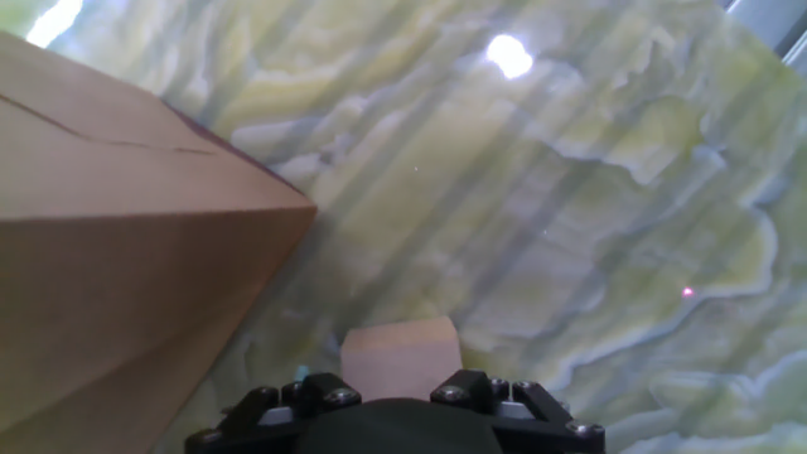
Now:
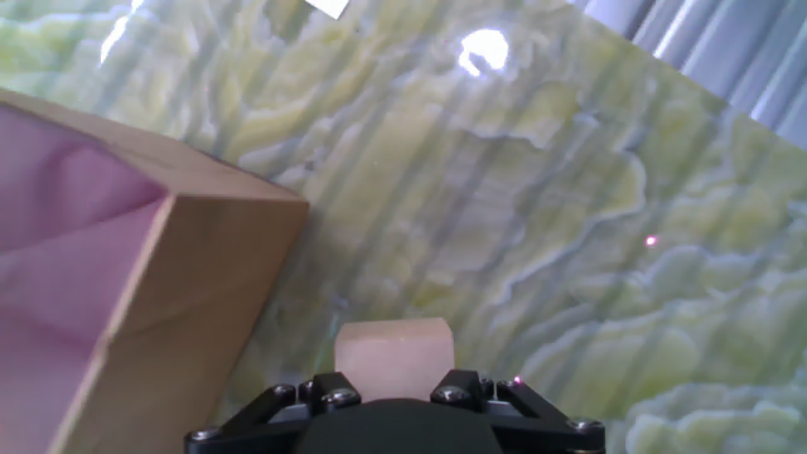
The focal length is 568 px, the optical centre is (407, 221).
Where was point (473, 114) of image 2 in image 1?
[558, 123]
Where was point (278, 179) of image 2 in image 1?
[280, 169]
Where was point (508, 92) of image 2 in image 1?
[610, 101]
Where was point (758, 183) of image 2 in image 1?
out of view
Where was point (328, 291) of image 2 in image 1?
[322, 331]
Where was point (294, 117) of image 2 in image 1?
[316, 89]
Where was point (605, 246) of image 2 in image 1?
[709, 333]
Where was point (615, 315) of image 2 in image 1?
[705, 432]
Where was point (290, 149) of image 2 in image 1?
[304, 131]
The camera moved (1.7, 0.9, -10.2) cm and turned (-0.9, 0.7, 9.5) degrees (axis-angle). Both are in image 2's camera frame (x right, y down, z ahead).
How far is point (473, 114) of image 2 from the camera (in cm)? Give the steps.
In image 1: (558, 123)
Lens distortion: small
Without the rotation = (558, 123) rotated by (0.9, -0.7, -9.5) degrees = (532, 91)
Parallax in x = 532 - 473 = 59 px
Pixels from centre = 532 - 407 = 125 px
Depth = (focal length * move right - pixels from centre * move ahead) / parallax = (568 * 1.7 - 125 * (-10.2)) / 59 = (965.6 - (-1275)) / 59 = 2240.6 / 59 = 38.0 cm
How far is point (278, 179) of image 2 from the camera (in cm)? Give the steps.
In image 1: (280, 169)
Lens distortion: small
Without the rotation = (280, 169) rotated by (0.9, -0.7, -9.5) degrees = (265, 182)
Parallax in x = 265 - 278 = -13 px
Pixels from centre = 265 - 407 = -142 px
Depth = (focal length * move right - pixels from centre * move ahead) / parallax = (568 * 1.7 - (-142) * (-10.2)) / (-13) = (965.6 - 1448.4) / (-13) = -482.8 / (-13) = 37.1 cm
